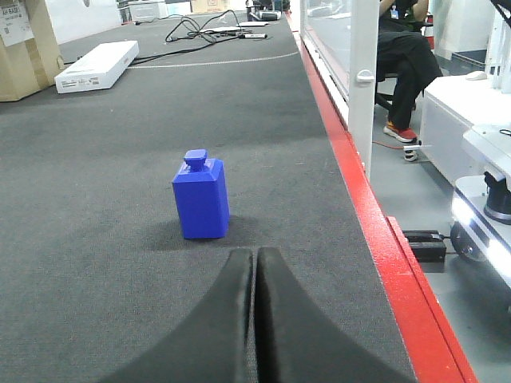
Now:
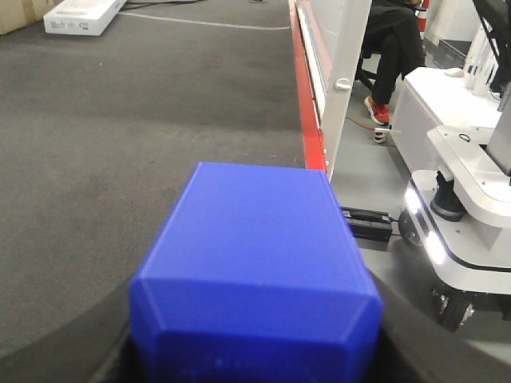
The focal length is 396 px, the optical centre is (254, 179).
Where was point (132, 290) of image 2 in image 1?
on the gripper
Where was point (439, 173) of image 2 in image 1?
[487, 174]
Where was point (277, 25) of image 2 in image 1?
[285, 53]
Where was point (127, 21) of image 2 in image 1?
[136, 72]
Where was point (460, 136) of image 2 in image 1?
[501, 131]
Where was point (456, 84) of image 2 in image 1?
[481, 85]
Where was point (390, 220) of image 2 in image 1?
[442, 237]
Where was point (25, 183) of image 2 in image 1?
[31, 227]
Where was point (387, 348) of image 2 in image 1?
on the gripper
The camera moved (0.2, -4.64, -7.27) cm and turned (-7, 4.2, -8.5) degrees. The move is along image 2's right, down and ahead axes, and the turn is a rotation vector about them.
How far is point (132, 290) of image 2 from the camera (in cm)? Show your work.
Same point in image 1: it moves with the camera, so can't triangulate
Estimated depth ≈ 7.7 cm
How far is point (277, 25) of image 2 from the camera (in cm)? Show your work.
Same point in image 1: (285, 53)
Lens distortion: small
With the camera's turn undone = (285, 53) rotated by (7, -4.2, 8.5) degrees = (279, 2)
Disparity in y = 2 − 25 = -23 px
Pixels from centre = 2 − 179 = -177 px
Depth = (focal length × move down − pixels from centre × move ahead) ÷ disparity = (396 × (-4.64) − (-177) × (-7.27)) ÷ (-23) = (-1837.44 − 1286.79) ÷ (-23) = -3124.23 ÷ (-23) = 135.8 cm
